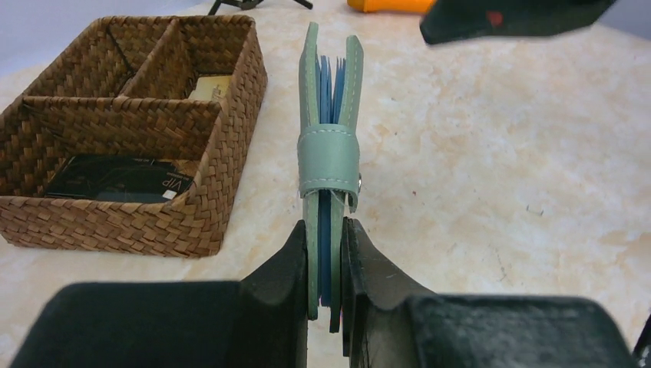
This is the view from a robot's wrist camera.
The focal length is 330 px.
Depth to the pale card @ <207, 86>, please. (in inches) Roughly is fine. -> It's 16 inches away.
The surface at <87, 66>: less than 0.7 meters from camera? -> Yes.
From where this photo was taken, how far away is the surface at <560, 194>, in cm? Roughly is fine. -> About 32 centimeters.
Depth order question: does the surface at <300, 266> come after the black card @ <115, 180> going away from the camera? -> No.
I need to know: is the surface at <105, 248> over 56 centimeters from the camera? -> No.
